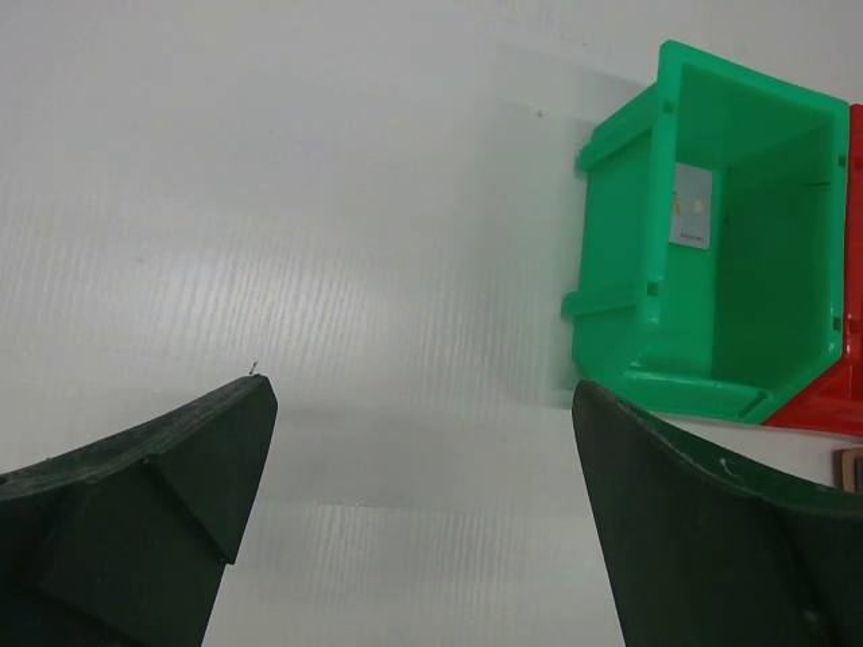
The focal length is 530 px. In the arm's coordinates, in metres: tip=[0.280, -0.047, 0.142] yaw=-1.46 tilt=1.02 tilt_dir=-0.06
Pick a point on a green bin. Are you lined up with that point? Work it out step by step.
Green bin: pixel (705, 309)
Spot straight below the gripper: (361, 384)
Offset right in the image ≈ 0.220 m
Offset up in the image ≈ 0.050 m
Image right, in the arm's axes = (cos(yaw), sin(yaw)) = (cos(-1.46), sin(-1.46)) = (0.111, -0.994)
Image up, in the arm's axes = (-sin(yaw), cos(yaw)) = (0.994, 0.111)
Move = offset right * image right + offset up * image up = 0.220 * (0.111, -0.994) + 0.050 * (0.994, 0.111) = (0.074, -0.213) m
New position = tip + move = (0.280, -0.047) + (0.074, -0.213) = (0.354, -0.260) m
Distance to move = sqrt(0.074^2 + (-0.213)^2) = 0.225 m
Lined up (within 0.02 m)? 0.225 >= 0.02, so no
